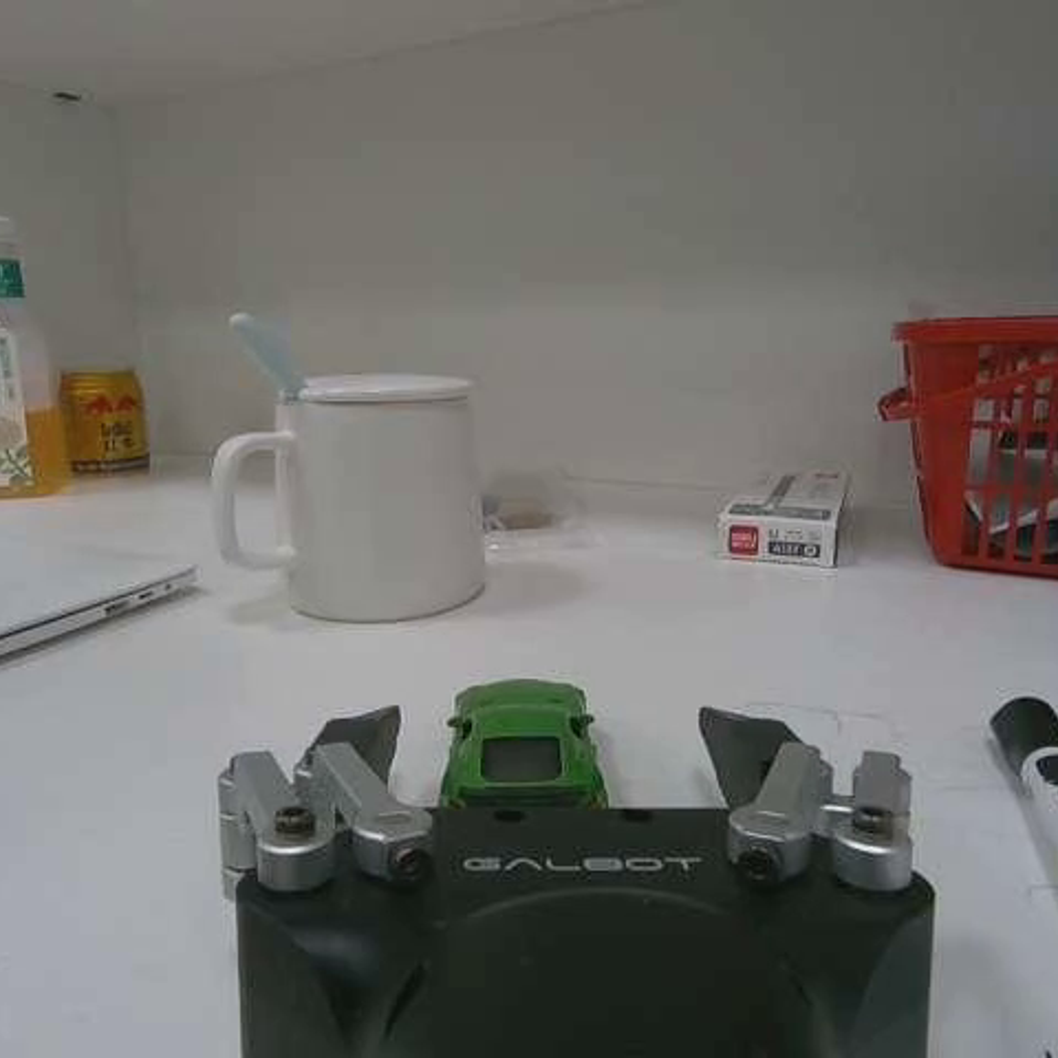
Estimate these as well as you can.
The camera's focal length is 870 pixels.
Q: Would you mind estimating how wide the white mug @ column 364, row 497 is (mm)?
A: about 108 millimetres
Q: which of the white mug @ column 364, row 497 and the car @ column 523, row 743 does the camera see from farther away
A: the white mug
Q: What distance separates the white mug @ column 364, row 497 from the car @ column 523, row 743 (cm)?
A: about 16.4 centimetres
